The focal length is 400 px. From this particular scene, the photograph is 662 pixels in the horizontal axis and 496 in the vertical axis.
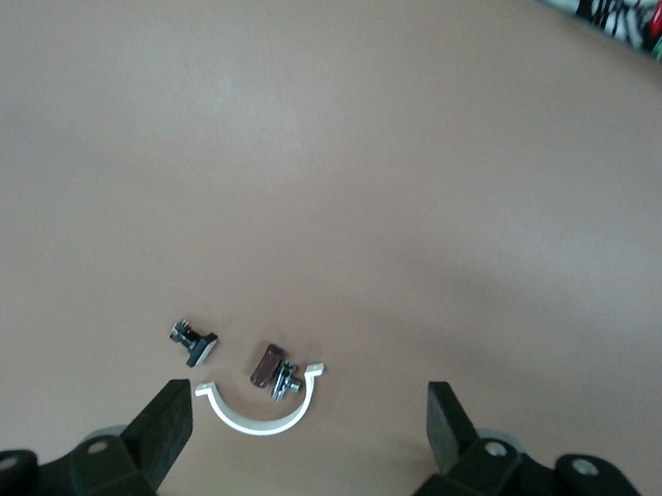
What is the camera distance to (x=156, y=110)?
55.3 centimetres

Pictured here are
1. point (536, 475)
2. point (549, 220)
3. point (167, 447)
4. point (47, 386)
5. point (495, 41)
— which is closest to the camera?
point (536, 475)

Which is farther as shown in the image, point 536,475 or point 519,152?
point 519,152

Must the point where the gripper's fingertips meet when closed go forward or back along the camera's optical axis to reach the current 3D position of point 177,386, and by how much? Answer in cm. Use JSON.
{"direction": "back", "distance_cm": 2.3}

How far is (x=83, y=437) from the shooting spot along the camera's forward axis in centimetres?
65.2

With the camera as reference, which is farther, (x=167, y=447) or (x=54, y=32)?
(x=54, y=32)

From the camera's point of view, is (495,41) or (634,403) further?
(634,403)

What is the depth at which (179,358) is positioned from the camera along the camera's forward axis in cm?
61.9

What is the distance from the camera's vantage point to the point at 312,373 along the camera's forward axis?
590mm

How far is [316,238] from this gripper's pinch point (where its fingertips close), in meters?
0.42

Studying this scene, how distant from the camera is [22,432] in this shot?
656 mm

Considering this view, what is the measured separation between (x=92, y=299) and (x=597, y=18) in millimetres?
794

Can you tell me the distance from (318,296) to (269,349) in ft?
0.35

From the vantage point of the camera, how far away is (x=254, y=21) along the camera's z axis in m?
0.53

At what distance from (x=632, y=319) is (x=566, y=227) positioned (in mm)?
170

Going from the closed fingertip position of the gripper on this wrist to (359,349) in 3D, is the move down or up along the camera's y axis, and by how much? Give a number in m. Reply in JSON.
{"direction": "down", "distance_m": 0.084}

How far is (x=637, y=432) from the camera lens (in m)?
0.60

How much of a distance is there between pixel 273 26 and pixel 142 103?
0.688 feet

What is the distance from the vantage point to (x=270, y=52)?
0.53 meters

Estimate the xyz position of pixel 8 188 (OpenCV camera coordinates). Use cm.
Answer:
(-47.8, -9.4, 58.3)

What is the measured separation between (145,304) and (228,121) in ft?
0.98

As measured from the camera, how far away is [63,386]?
638mm

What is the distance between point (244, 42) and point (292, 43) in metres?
0.06

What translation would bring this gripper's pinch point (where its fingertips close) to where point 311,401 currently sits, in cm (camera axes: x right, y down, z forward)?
(-2.4, 16.9, 45.5)

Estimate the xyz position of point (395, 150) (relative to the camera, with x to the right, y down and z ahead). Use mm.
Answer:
(84, -139, 546)

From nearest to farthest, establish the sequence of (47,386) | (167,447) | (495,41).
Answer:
1. (167,447)
2. (495,41)
3. (47,386)

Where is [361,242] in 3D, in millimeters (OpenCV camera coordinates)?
(39, -14, 571)
